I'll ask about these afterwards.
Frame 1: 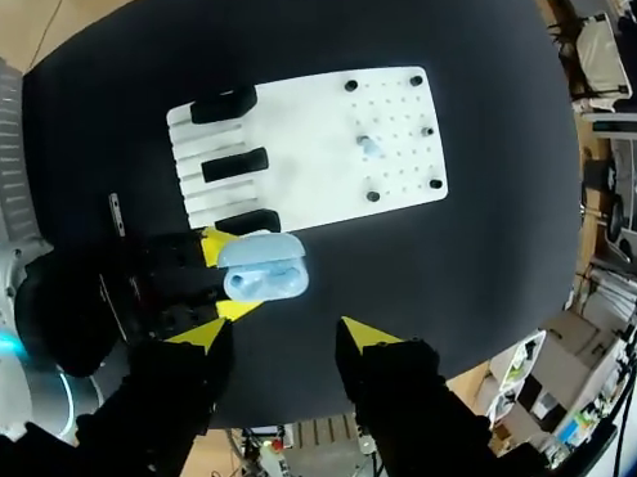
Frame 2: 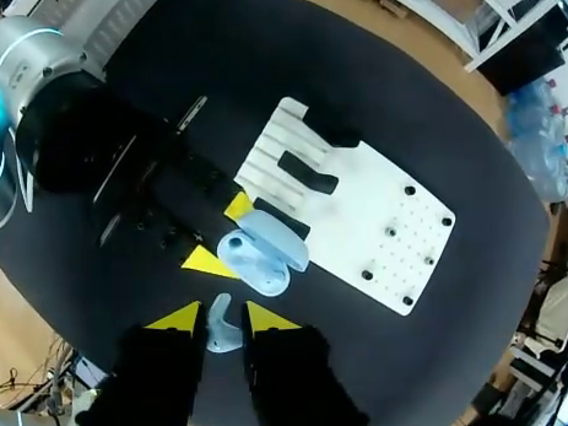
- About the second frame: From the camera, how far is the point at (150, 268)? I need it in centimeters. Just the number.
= 29.1
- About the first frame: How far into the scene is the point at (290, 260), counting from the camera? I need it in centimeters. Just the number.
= 15.3
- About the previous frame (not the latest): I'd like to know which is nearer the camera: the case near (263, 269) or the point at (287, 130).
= case near (263, 269)
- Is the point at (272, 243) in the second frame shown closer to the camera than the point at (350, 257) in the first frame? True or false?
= True
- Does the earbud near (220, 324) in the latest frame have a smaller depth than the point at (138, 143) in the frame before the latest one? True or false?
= True
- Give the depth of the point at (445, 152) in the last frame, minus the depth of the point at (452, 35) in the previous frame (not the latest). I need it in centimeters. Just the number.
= 7.7
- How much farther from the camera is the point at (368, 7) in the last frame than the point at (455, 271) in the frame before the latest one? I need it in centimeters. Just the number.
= 77.5
